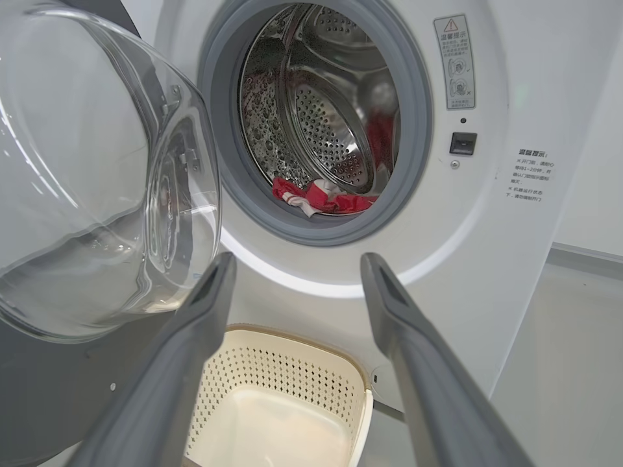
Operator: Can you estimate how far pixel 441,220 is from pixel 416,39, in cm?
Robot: It comes to 17.7 centimetres.
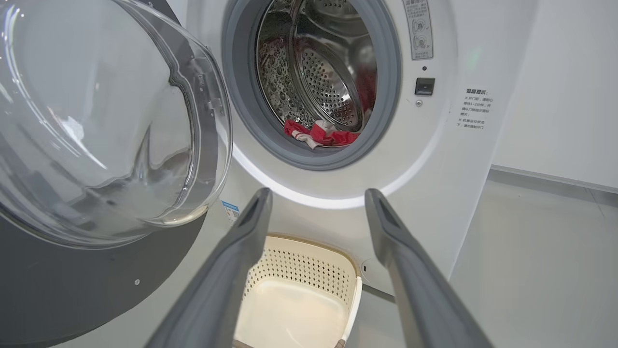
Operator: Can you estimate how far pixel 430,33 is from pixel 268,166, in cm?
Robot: It comes to 35.6 centimetres.
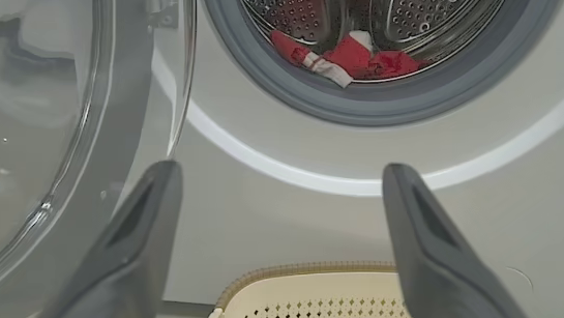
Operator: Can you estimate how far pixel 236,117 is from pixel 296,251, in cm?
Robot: It comes to 17.0 centimetres.
